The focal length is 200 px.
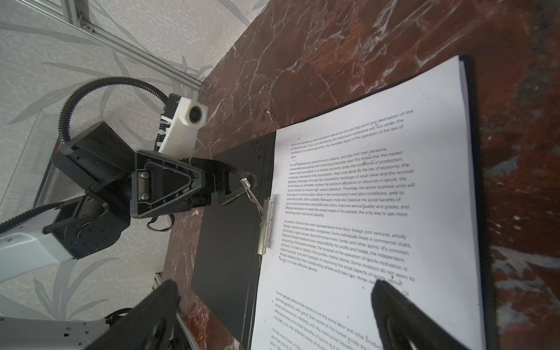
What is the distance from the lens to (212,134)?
56.6 cm

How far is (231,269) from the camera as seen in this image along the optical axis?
0.345 metres

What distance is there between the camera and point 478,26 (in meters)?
0.153

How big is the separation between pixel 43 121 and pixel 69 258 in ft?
1.865

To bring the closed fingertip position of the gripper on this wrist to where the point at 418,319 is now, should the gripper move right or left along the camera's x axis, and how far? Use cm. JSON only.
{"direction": "right", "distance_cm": 5.1}

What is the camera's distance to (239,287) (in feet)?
1.036

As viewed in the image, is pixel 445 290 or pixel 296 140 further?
pixel 296 140

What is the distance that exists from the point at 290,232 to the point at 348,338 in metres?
0.113

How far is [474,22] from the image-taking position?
155 millimetres

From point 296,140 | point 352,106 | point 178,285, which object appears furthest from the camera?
point 178,285

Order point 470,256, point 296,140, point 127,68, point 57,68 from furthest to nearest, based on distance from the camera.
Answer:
1. point 127,68
2. point 57,68
3. point 296,140
4. point 470,256

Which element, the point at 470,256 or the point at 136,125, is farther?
the point at 136,125

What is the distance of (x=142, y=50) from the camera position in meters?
0.717

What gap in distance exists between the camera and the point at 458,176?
14.3cm

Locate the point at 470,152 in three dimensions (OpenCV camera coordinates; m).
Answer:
(0.142, -0.016, 0.141)

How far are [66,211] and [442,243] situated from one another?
43.5 centimetres

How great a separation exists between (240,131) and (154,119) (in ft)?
1.709

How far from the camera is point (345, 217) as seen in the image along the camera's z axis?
0.664 ft

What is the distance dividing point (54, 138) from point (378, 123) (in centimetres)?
86.1

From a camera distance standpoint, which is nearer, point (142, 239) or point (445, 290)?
point (445, 290)

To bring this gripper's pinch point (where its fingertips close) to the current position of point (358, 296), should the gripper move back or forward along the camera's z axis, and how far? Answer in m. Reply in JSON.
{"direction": "forward", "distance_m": 0.083}

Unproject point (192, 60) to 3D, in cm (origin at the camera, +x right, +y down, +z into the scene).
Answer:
(-29.8, -40.4, 73.2)

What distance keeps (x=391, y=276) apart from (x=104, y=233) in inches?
13.76

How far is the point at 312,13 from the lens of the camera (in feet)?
1.045

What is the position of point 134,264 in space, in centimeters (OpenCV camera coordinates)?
(-49.4, 29.5, 70.2)

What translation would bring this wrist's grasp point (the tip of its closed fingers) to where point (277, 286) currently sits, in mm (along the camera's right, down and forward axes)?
(7, 82, 158)

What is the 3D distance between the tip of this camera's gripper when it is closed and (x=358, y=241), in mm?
125
